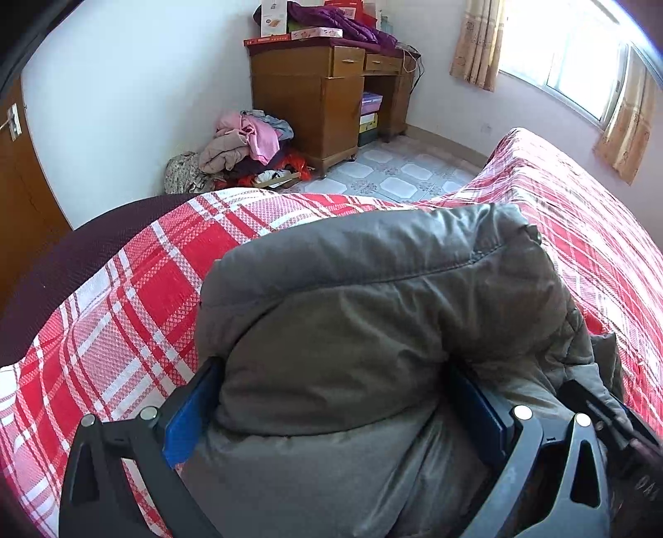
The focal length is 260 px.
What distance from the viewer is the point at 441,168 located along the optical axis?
1579 millimetres

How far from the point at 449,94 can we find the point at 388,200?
3.919 feet

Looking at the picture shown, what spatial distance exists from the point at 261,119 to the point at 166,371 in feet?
4.358

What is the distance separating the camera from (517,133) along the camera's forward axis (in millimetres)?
699

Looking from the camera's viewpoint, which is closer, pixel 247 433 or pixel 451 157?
pixel 247 433

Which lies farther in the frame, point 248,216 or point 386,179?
point 386,179

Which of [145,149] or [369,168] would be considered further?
[369,168]

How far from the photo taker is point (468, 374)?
86mm

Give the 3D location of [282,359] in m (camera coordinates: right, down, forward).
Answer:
(-0.018, 0.026, 0.087)

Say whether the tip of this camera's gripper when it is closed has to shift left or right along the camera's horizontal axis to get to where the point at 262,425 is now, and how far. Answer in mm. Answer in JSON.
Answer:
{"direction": "left", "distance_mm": 27}

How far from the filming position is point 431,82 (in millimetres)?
1416

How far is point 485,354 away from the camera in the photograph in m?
0.095

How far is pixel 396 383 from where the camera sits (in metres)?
0.090

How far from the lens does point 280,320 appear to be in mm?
90

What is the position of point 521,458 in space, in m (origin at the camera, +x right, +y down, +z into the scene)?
(0.048, 0.045, 0.041)

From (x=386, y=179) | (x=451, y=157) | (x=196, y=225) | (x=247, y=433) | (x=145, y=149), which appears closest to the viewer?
(x=247, y=433)

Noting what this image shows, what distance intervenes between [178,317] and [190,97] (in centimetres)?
142.9

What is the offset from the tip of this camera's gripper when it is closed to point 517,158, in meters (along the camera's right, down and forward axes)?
(0.467, -0.358, 0.335)

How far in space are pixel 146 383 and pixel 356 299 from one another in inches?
5.06

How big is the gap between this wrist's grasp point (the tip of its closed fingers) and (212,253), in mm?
98

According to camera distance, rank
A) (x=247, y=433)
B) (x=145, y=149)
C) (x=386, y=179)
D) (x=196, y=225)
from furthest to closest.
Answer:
1. (x=386, y=179)
2. (x=145, y=149)
3. (x=196, y=225)
4. (x=247, y=433)

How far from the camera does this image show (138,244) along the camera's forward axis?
0.545 feet

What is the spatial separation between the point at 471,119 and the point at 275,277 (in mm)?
2158

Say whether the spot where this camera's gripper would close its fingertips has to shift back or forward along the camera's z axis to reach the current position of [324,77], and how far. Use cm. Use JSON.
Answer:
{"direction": "forward", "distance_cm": 77.1}

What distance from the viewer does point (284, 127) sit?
1156 mm

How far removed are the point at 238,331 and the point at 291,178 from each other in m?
1.321

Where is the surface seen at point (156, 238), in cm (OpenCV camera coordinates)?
(-14.2, -3.7, 16.7)
